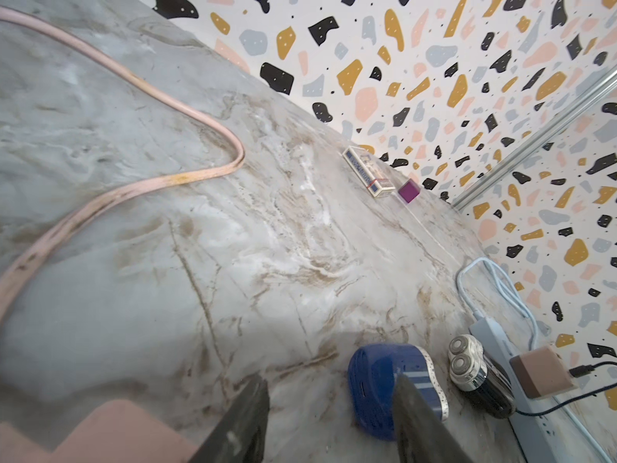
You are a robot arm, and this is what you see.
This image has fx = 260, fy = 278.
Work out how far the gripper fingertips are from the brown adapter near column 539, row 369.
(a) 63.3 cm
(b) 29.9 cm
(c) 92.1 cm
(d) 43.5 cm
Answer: b
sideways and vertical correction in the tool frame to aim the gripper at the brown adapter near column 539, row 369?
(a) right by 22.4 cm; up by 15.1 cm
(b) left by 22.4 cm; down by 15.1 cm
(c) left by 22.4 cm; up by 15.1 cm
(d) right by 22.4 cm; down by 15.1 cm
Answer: d
